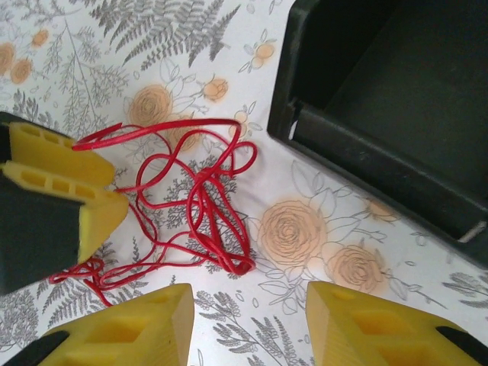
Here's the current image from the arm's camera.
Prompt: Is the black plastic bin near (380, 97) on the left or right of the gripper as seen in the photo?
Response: Right

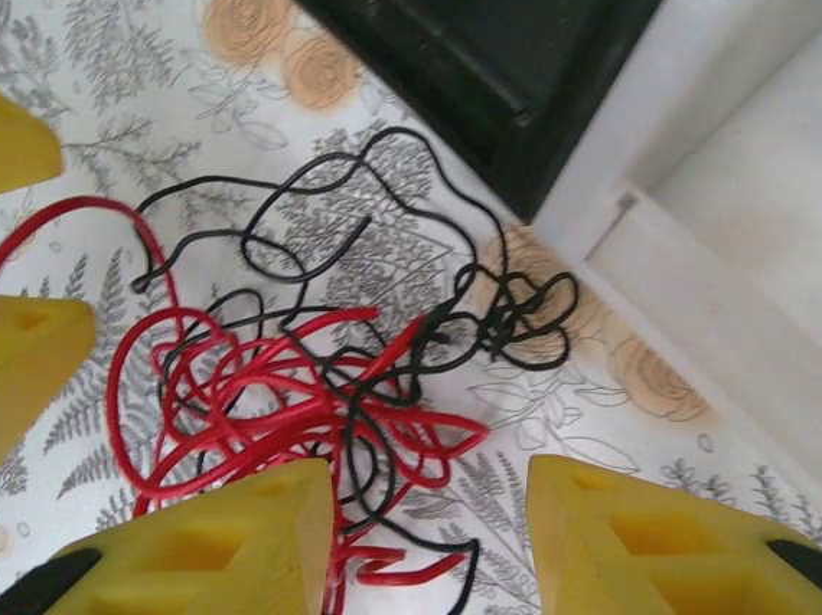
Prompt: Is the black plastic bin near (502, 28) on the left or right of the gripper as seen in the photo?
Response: Right

